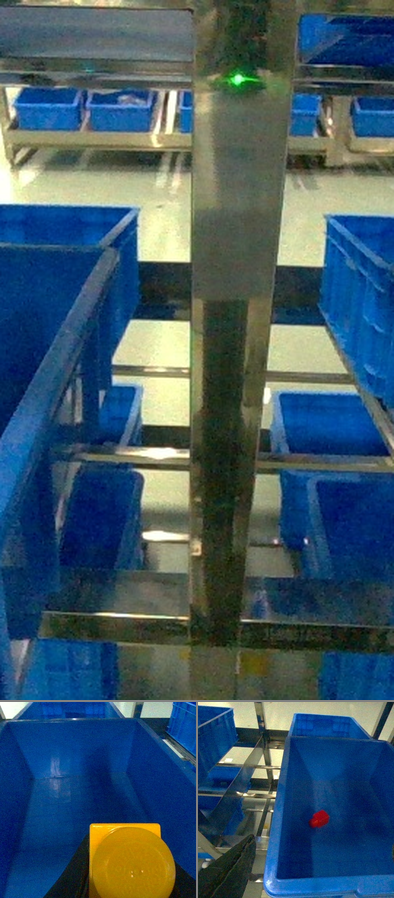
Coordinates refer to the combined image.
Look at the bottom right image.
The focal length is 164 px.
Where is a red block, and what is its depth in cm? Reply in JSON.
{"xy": [319, 819], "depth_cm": 46.4}
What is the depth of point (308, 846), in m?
0.435
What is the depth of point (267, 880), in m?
0.201
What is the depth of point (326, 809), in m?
0.543
